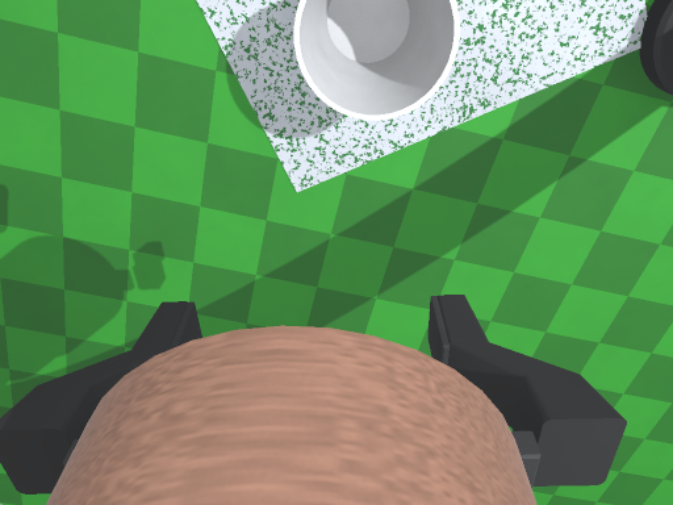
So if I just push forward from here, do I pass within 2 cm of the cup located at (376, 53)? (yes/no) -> No.
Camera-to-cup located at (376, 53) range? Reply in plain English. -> Close to 35.6 cm.
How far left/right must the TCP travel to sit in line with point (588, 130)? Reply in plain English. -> Close to 19.0 cm to the right.
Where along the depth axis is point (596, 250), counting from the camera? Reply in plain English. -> The camera is 43.9 cm from point (596, 250).
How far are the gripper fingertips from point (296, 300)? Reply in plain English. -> I estimate 32.8 cm.
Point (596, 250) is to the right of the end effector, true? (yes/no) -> Yes.
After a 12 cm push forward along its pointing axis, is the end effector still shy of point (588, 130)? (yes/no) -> Yes.
